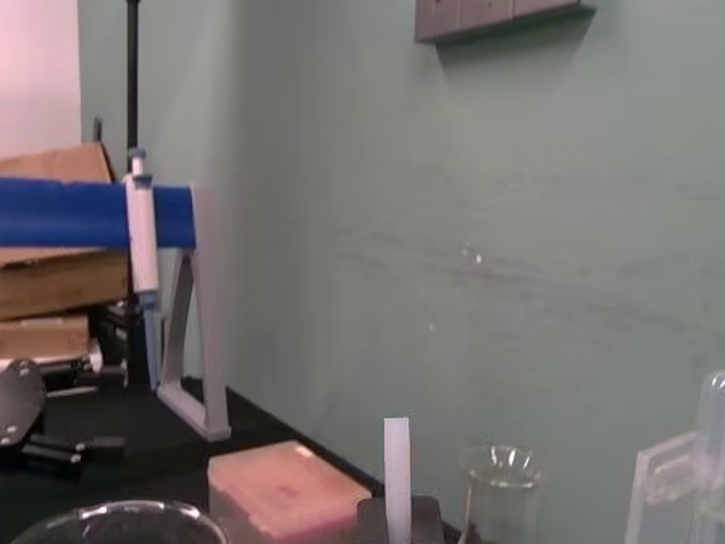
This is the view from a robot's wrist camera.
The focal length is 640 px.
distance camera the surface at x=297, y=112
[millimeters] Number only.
1206

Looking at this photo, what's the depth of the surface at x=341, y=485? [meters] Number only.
0.484

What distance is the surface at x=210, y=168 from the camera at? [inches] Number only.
60.2

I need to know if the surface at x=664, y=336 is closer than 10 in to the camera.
nope

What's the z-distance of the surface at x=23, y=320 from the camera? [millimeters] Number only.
1764

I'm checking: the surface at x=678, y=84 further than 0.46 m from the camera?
yep

